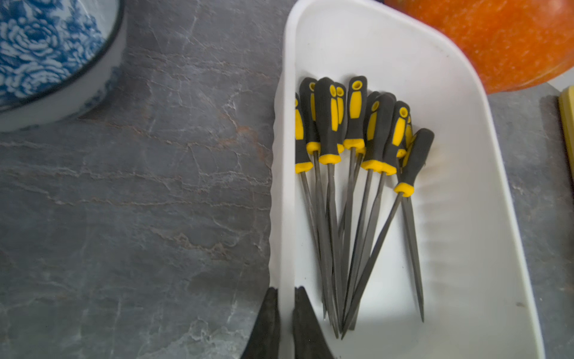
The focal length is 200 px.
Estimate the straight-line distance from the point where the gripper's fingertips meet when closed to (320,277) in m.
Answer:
0.060

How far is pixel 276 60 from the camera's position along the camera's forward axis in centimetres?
18.0

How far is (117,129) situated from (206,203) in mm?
72

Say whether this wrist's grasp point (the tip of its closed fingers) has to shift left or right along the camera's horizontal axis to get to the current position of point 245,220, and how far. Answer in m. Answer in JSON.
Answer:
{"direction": "left", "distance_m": 0.028}

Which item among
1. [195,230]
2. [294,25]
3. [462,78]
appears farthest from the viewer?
[462,78]

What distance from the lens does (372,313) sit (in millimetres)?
156

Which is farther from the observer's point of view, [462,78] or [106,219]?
[462,78]

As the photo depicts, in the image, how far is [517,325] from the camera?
125 mm

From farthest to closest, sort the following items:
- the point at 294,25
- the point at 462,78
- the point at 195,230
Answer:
the point at 462,78, the point at 195,230, the point at 294,25

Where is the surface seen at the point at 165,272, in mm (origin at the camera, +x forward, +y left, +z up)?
(122, 73, -52)

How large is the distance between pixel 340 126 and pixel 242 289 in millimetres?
131

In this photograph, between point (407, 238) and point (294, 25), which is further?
point (407, 238)

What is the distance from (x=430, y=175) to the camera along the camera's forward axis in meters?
0.179

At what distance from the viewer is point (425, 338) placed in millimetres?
161

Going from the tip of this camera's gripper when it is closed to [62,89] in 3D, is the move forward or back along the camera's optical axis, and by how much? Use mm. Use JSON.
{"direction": "back", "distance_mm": 18}

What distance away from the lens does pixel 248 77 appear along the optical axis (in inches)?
6.58

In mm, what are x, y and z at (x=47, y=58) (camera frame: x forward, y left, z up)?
(115, 137, 67)

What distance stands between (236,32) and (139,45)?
0.247 feet

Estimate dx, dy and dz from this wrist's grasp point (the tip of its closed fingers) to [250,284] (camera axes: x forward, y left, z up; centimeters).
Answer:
(4.0, 2.3, -1.5)

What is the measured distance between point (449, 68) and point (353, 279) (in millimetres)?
172

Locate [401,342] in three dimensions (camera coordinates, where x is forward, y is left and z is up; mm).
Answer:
(158, -92, -118)

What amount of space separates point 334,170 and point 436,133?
10.0 centimetres

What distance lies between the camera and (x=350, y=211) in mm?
162

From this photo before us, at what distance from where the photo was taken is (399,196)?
0.173 metres

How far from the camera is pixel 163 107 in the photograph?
0.141 metres
